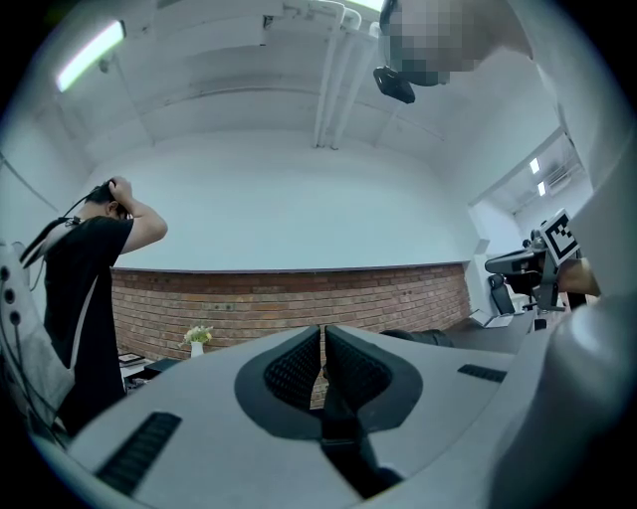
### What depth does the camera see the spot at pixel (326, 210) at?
The camera is 1.16 m from the spot at pixel (326, 210).

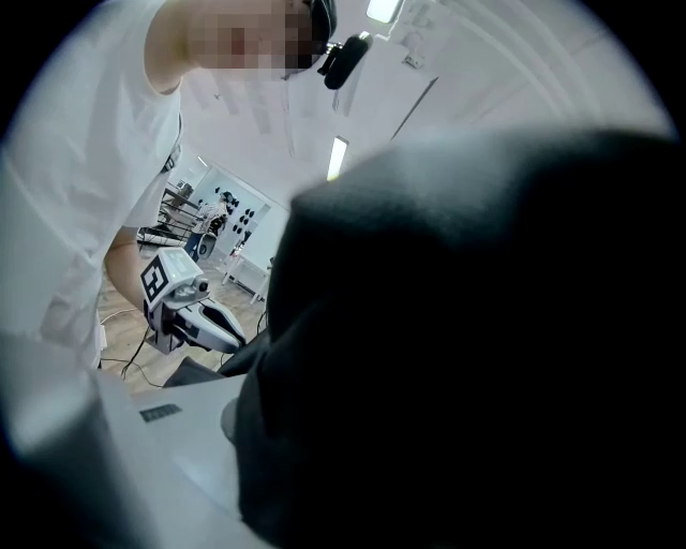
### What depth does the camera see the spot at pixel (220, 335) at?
The camera is 0.19 m from the spot at pixel (220, 335).

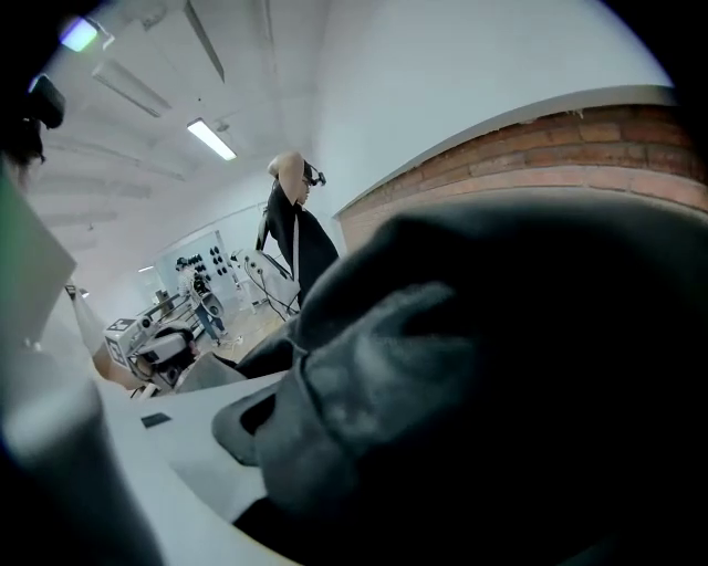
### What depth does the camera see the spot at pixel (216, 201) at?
The camera is 2.64 m from the spot at pixel (216, 201).

